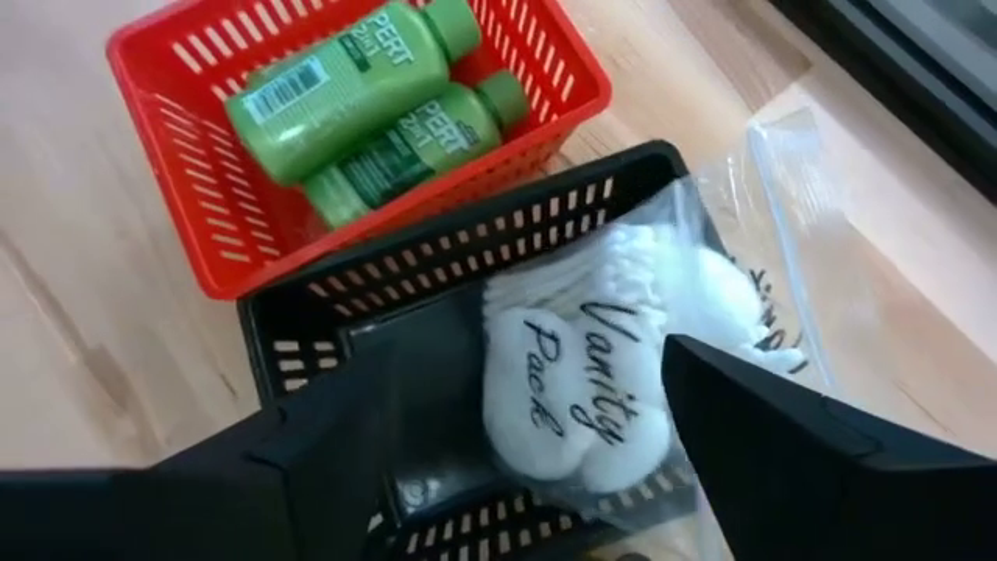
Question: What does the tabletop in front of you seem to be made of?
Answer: It seems to be made of light-coloured wood.

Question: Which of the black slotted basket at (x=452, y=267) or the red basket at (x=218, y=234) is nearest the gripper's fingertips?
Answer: The black slotted basket

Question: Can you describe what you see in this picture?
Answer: I see two slotted baskets on a light wooden surface, a red one holding two green bottles and a black one holding a clear bag of white items, with my dark gripper jaws reaching in from the bottom.

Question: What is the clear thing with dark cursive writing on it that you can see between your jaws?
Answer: It is a clear plastic bag labelled "Vanity Pack" with white items inside.

